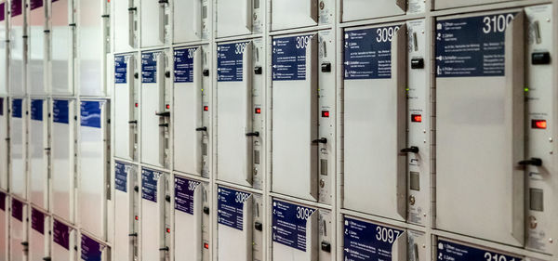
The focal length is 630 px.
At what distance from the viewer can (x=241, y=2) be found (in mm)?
4484

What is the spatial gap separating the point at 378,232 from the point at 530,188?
3.14 feet

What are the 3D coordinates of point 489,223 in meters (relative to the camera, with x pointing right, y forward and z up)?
(0.96, 2.86, -0.42)

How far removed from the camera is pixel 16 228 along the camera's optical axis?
9227mm

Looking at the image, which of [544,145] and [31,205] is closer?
[544,145]

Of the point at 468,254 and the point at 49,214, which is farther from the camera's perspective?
the point at 49,214

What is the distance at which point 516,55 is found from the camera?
270cm

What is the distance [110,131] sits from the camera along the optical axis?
21.6 feet

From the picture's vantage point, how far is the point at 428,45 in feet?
10.2

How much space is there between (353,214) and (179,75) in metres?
2.33

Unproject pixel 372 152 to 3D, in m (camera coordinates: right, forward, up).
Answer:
(0.52, 3.45, -0.12)

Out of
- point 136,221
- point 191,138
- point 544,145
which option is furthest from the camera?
point 136,221

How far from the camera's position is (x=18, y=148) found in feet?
29.9

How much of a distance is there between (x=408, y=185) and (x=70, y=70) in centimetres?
511

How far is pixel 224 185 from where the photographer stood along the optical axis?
4777 mm

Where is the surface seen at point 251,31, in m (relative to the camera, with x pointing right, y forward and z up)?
(-0.19, 4.40, 0.70)

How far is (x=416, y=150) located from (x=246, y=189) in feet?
5.34

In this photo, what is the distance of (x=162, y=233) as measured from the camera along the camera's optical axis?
5.69 metres

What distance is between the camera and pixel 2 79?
31.4ft

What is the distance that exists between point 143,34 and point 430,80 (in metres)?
3.46

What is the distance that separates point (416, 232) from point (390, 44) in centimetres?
100

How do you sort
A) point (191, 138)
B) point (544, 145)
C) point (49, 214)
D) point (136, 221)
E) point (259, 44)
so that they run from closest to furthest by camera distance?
point (544, 145) < point (259, 44) < point (191, 138) < point (136, 221) < point (49, 214)

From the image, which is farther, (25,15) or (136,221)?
(25,15)
